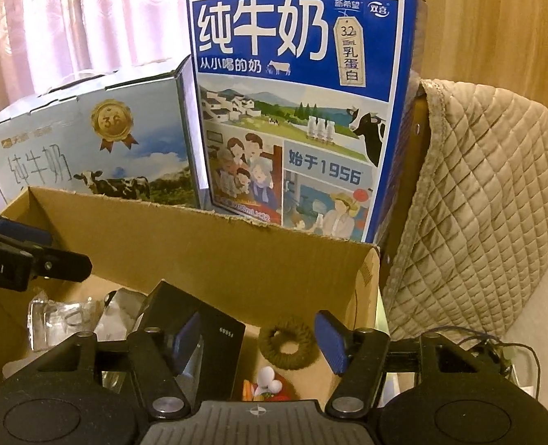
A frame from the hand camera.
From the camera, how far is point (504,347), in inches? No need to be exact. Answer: Maybe 21 in.
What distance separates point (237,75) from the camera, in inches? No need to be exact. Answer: It's 11 in away.
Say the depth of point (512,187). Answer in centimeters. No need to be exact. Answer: Its depth is about 36 cm.
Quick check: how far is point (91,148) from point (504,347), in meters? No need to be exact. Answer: Roughly 0.87 m.
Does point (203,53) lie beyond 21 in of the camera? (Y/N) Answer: N.
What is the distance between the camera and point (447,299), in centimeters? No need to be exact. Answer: Depth: 50 cm.
